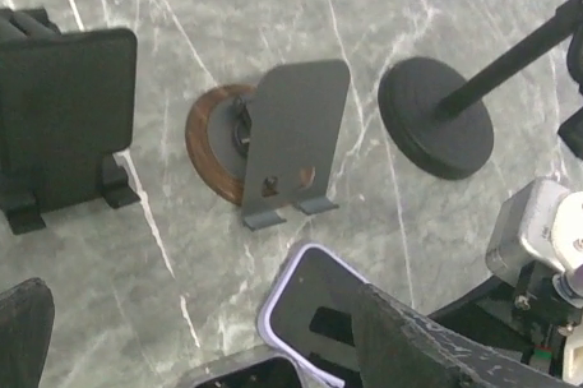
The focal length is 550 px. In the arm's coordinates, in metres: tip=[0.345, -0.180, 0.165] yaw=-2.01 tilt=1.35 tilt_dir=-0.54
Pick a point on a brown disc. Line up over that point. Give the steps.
Brown disc: pixel (226, 184)
Where the gripper would land: (88, 380)
Gap right in the picture ~ 0.071 m
Gap up in the picture ~ 0.126 m
Picture right, in the arm's axes = (cos(yaw), sin(yaw)) = (cos(-2.01), sin(-2.01)) = (-0.425, -0.905)
Picture up, in the arm's axes = (-sin(yaw), cos(yaw)) = (0.905, -0.425)
Move = gap right * picture right + gap up * picture up = 0.071 * (-0.425, -0.905) + 0.126 * (0.905, -0.425) = (0.084, -0.118) m
Goal = tip + move = (0.345, -0.180) + (0.084, -0.118) = (0.429, -0.298) m
Distance to move = sqrt(0.084**2 + (-0.118)**2) = 0.145 m
Lined up before moving (within 0.02 m)? 0.145 >= 0.02, so no
